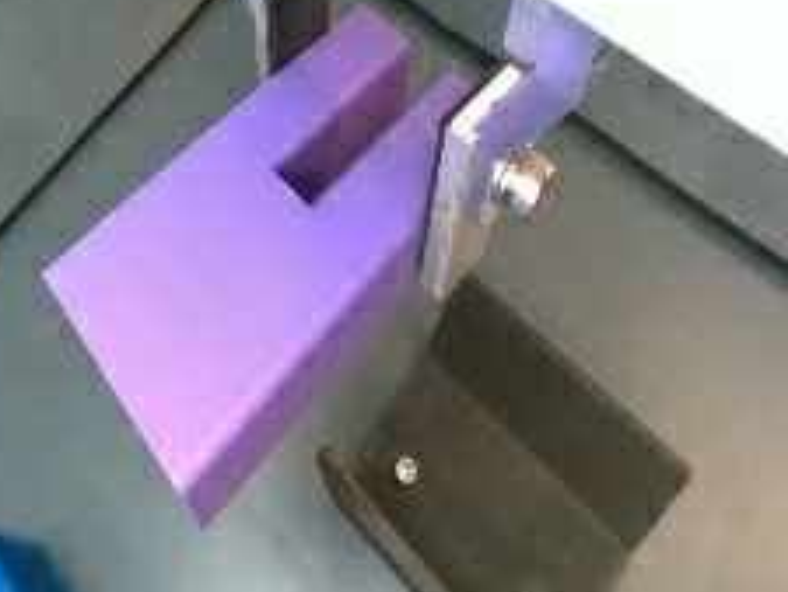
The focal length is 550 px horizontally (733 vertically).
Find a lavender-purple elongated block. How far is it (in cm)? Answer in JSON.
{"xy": [218, 299], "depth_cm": 12.0}
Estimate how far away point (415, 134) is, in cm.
14.3
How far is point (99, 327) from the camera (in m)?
0.117
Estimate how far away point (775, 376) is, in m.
0.278
